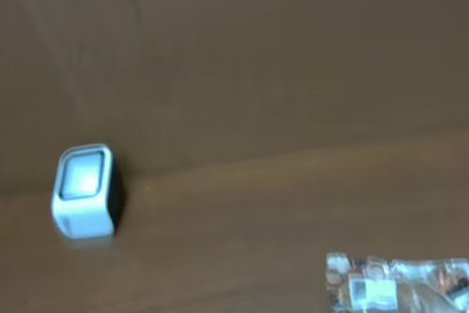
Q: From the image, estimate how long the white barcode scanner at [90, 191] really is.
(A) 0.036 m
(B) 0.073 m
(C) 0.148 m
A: C
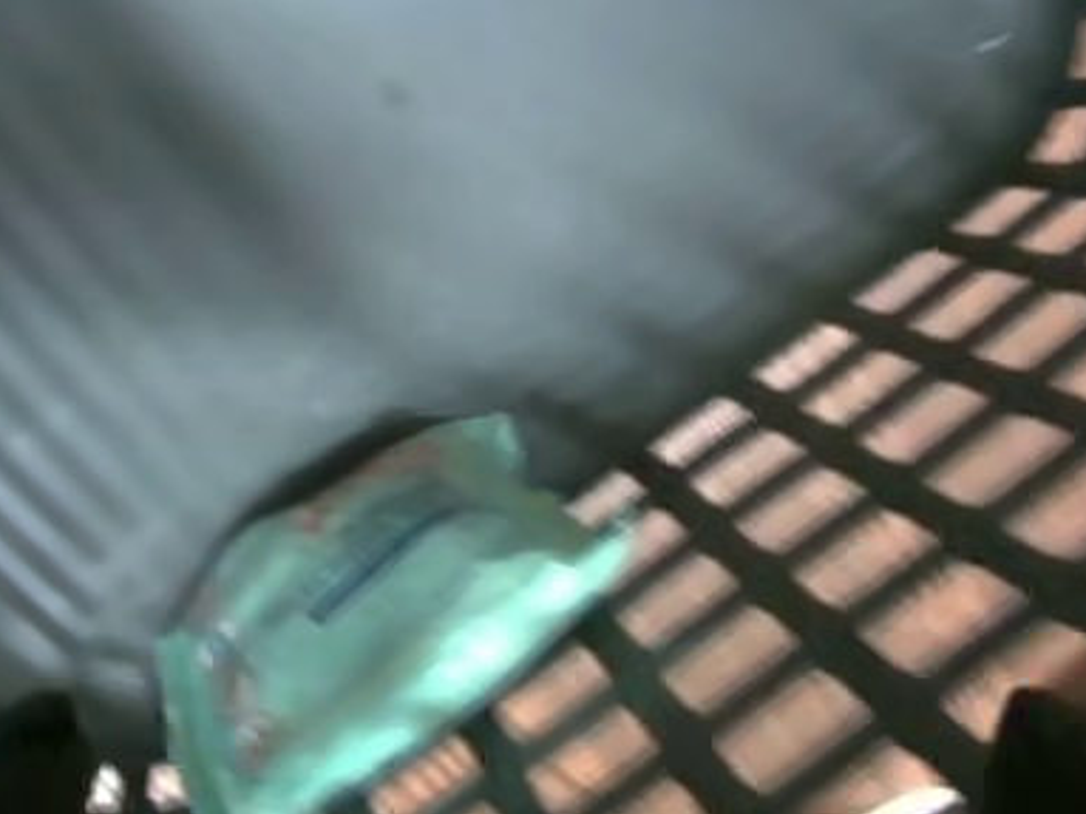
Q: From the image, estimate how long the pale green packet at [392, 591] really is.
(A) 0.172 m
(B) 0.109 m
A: B
